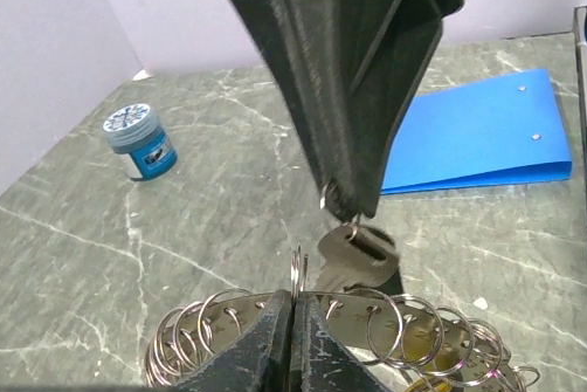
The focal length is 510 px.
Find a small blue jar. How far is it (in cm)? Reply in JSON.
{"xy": [138, 141], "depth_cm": 57.7}
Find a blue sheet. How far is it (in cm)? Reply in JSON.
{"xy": [465, 144], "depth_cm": 47.5}
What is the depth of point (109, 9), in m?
0.843
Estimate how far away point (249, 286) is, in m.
0.434
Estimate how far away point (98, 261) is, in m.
0.516
